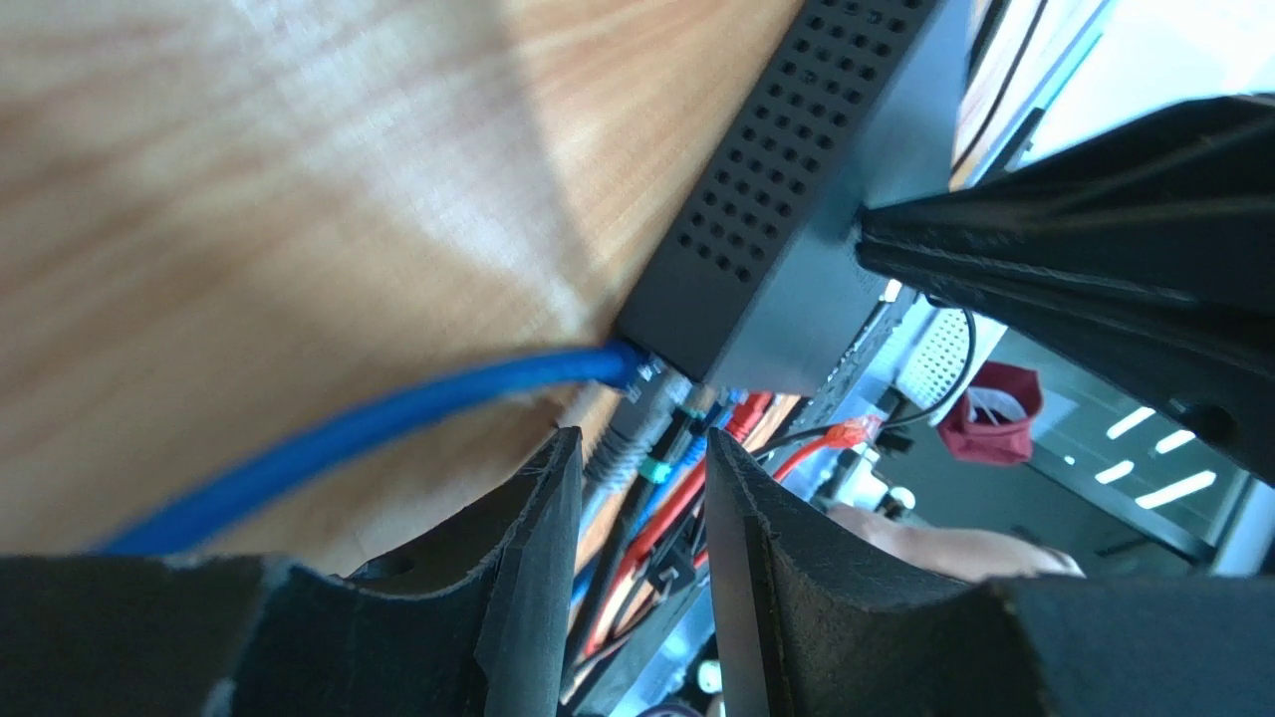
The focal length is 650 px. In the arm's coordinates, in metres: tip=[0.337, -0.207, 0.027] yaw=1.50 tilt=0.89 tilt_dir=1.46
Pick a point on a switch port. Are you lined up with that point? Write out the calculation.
Switch port: pixel (676, 384)
Where the gripper would land if lowered straight down: (631, 438)
Error right in the image ≈ 0.011 m
Error up in the image ≈ 0.012 m
Image right, in the arm's axes = (cos(yaw), sin(yaw)) = (cos(1.50), sin(1.50)) = (0.071, 0.997)
Image up, in the arm's axes = (-sin(yaw), cos(yaw)) = (-0.997, 0.071)
Move = error right × image right + error up × image up = 0.011 × (0.071, 0.997) + 0.012 × (-0.997, 0.071) = (-0.011, 0.012) m
New position = tip + move = (0.337, -0.207) + (-0.011, 0.012) = (0.326, -0.195) m
Distance to move = √((-0.011)² + 0.012²) = 0.016 m
Lined up (within 0.02 m)? 0.016 < 0.02, so yes
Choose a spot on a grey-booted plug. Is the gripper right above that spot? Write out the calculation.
Grey-booted plug: pixel (617, 444)
Where the gripper would land if lowered straight down: (631, 438)
Error right in the image ≈ -0.003 m
Error up in the image ≈ -0.002 m
Image right, in the arm's axes = (cos(yaw), sin(yaw)) = (cos(1.50), sin(1.50)) = (0.071, 0.997)
Image up, in the arm's axes = (-sin(yaw), cos(yaw)) = (-0.997, 0.071)
Move = error right × image right + error up × image up = -0.003 × (0.071, 0.997) + (-0.002) × (-0.997, 0.071) = (0.002, -0.003) m
New position = tip + move = (0.337, -0.207) + (0.002, -0.003) = (0.339, -0.210) m
Distance to move = √(0.002² + (-0.003)²) = 0.004 m
Lined up (within 0.02 m)? 0.004 < 0.02, so yes
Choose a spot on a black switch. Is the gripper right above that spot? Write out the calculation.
Black switch: pixel (779, 195)
Where the gripper would land if lowered straight down: (631, 438)
Error right in the image ≈ 0.040 m
Error up in the image ≈ 0.048 m
Image right, in the arm's axes = (cos(yaw), sin(yaw)) = (cos(1.50), sin(1.50)) = (0.071, 0.997)
Image up, in the arm's axes = (-sin(yaw), cos(yaw)) = (-0.997, 0.071)
Move = error right × image right + error up × image up = 0.040 × (0.071, 0.997) + 0.048 × (-0.997, 0.071) = (-0.045, 0.043) m
New position = tip + move = (0.337, -0.207) + (-0.045, 0.043) = (0.292, -0.164) m
Distance to move = √((-0.045)² + 0.043²) = 0.062 m
Lined up (within 0.02 m)? 0.062 ≥ 0.02, so no
